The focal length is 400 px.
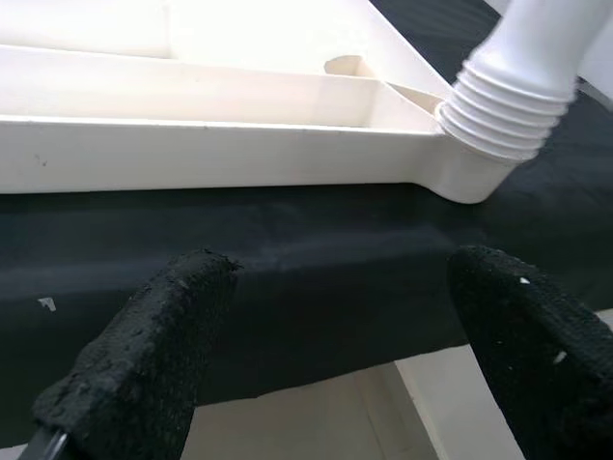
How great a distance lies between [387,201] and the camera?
0.717ft

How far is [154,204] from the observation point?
0.587 ft

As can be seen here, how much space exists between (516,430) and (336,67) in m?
0.252

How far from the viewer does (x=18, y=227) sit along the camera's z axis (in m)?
0.156

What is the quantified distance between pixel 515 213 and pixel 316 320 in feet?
0.469

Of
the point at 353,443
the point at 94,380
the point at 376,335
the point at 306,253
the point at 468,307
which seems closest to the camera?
the point at 94,380

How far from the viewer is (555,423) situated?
63 mm

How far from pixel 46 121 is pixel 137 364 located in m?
0.129

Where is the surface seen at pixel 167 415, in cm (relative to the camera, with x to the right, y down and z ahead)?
(-2.3, 3.1, 6.5)

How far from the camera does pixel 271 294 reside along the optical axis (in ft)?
0.587

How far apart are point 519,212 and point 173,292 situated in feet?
0.772

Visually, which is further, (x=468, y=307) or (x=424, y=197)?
(x=424, y=197)

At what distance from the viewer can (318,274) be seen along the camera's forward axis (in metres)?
0.182

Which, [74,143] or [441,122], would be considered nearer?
[74,143]

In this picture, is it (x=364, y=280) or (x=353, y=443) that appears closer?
(x=364, y=280)

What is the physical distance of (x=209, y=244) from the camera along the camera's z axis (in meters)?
0.171

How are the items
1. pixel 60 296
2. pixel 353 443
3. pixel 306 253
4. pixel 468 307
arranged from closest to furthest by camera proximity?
1. pixel 468 307
2. pixel 60 296
3. pixel 306 253
4. pixel 353 443

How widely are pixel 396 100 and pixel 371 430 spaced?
2.552ft

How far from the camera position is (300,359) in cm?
21.6

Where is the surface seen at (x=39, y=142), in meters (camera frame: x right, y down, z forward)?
(-0.103, -0.034, 0.150)

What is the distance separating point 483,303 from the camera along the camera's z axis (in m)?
0.085

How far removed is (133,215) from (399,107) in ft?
0.533

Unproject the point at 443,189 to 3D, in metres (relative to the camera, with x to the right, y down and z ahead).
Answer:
(0.081, -0.024, 0.234)
